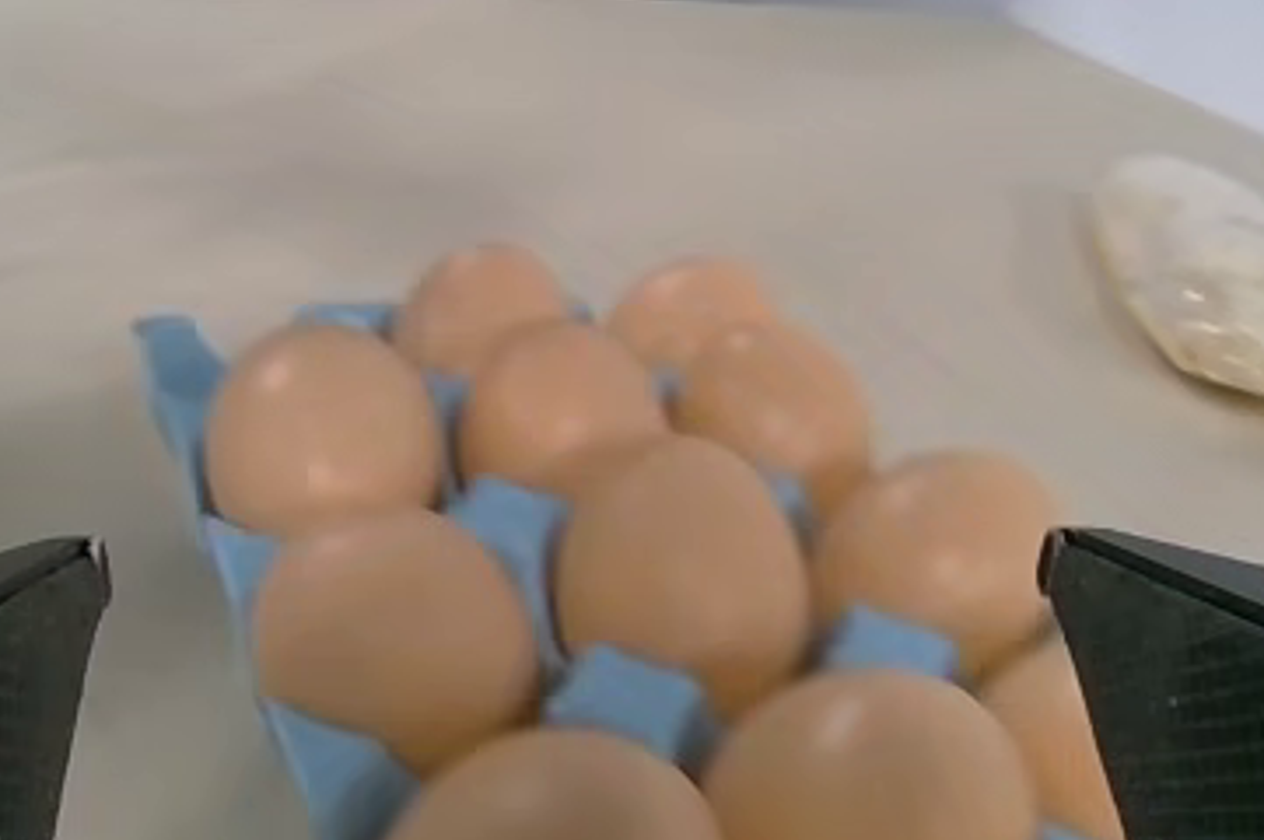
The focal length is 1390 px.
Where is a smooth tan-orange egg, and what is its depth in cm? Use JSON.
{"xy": [397, 638], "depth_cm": 20.0}
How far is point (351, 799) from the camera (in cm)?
18.5
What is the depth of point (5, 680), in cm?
8.3
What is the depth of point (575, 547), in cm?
22.9
